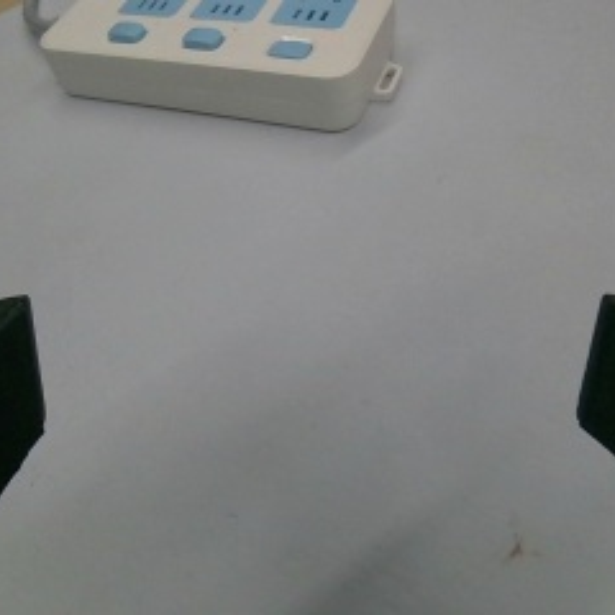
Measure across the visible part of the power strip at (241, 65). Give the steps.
Actual size ≈ 17.0 cm
Edges: (49, 65), (395, 65)
Size in pixels = 395 - 49 = 346 px
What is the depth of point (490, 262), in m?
0.194
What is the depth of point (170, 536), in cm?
16.3
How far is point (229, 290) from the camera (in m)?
0.207
